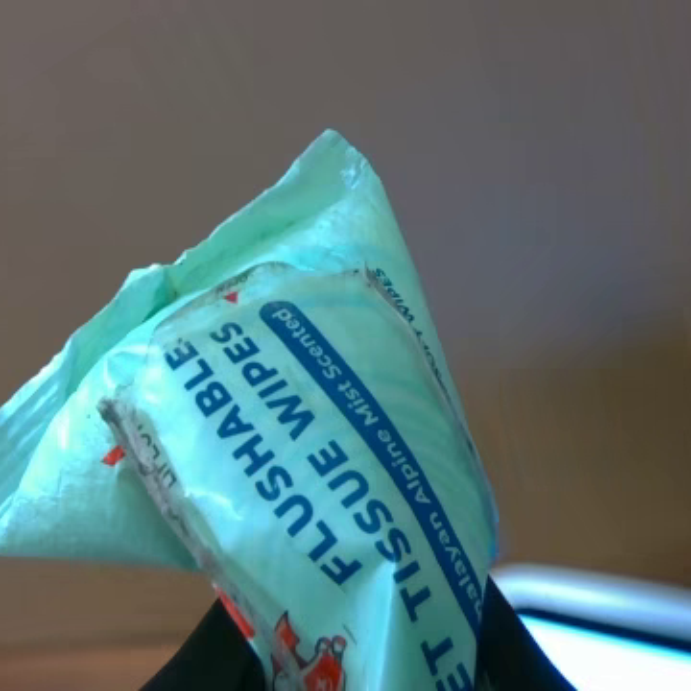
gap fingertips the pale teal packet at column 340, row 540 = 3.2 centimetres
